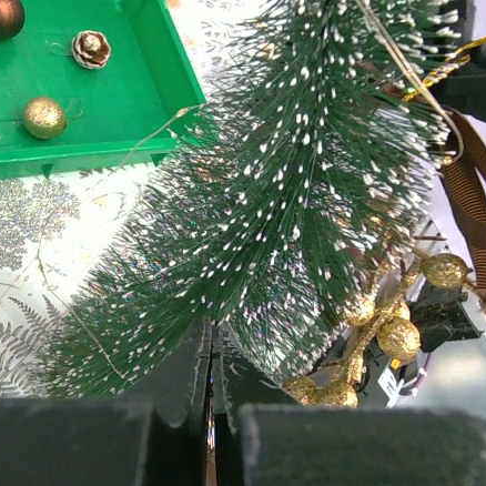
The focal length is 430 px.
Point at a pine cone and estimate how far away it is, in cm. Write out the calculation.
Pixel: (89, 44)
Edges: (72, 49), (110, 49)
Span in pixels = 110 - 72 = 38 px
Actual span ~ 3.9 cm
Depth = focal length * actual span / span in pixels = 430 * 3.9 / 38 = 44.1 cm
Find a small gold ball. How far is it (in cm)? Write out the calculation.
Pixel: (42, 117)
Edges: (30, 132), (58, 104)
Span in pixels = sqrt((58 - 30)**2 + (132 - 104)**2) = 40 px
Actual span ~ 3.7 cm
Depth = focal length * actual span / span in pixels = 430 * 3.7 / 40 = 39.8 cm
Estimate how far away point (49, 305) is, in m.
0.385
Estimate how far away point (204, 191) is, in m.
0.149
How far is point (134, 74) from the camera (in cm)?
51.0
